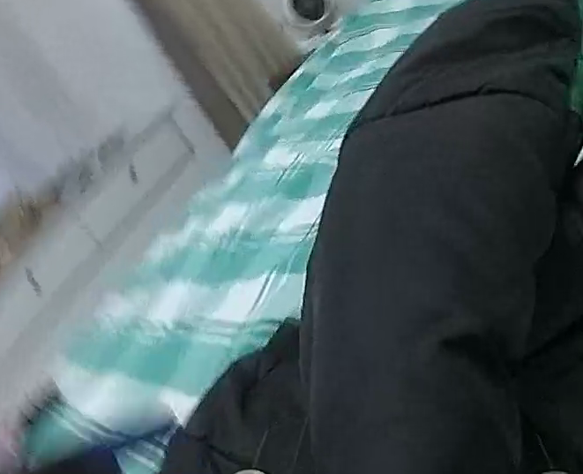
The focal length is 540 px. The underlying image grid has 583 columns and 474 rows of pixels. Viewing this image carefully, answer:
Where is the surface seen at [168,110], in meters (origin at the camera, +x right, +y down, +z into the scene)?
(-0.568, -0.561, 2.370)

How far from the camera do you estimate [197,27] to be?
2274mm

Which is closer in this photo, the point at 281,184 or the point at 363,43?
the point at 281,184

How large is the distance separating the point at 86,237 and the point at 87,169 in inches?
11.50

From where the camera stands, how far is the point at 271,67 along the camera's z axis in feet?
8.234

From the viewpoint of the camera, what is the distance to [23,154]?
247.8cm

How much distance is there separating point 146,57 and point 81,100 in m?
0.537

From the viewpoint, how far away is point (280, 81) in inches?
99.56

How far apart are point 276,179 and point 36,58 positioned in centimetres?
227.1

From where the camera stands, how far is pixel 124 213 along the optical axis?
216.7 cm

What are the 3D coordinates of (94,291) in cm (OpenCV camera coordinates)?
(-78.7, 21.1, 204.5)

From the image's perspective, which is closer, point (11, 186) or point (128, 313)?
point (128, 313)

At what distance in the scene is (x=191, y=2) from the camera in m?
2.253

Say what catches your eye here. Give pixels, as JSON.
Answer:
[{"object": "jacket", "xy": [453, 244]}]

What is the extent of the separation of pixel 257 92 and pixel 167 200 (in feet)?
2.144

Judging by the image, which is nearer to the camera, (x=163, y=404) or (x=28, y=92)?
(x=163, y=404)

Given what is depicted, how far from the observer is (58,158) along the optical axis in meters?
2.591

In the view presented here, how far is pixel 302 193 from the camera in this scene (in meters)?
0.815
